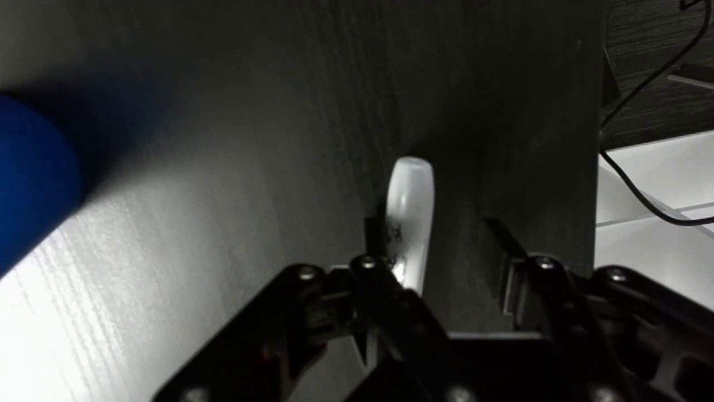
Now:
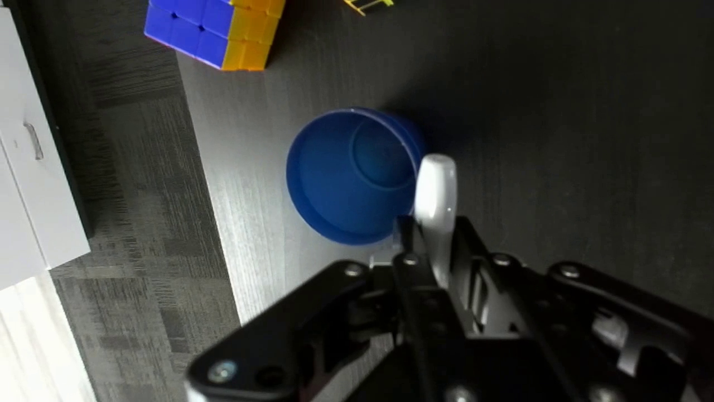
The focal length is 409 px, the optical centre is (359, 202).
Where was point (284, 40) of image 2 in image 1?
out of view
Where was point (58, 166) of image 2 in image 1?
out of view
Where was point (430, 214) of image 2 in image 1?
moved
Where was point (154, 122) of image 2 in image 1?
out of view
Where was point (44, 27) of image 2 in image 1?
out of view
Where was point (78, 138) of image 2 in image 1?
out of view
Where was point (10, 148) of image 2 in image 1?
out of view
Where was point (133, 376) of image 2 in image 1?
out of view
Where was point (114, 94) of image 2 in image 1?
out of view
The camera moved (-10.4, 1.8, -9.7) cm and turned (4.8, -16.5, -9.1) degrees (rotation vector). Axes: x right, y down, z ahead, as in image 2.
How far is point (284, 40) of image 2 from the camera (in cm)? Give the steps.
In image 1: out of view, so can't triangulate
Depth: about 30.4 cm
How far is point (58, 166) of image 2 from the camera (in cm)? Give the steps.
In image 1: out of view, so can't triangulate
Depth: about 147.0 cm
